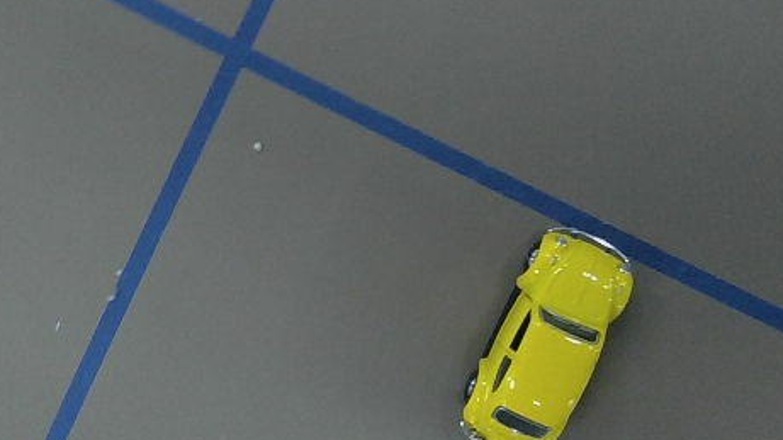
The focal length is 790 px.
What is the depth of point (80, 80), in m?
0.379
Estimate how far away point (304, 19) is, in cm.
37.5
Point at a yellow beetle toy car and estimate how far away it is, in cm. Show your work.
Pixel: (573, 289)
Edges: (499, 324), (593, 370)
Size in the image = √((593 - 499)² + (370 - 324)²) = 105 px
Actual size ≈ 4.5 cm
Distance = focal length × actual size / size in the image = 790 × 4.5 / 105 = 33.9 cm
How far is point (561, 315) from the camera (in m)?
0.353
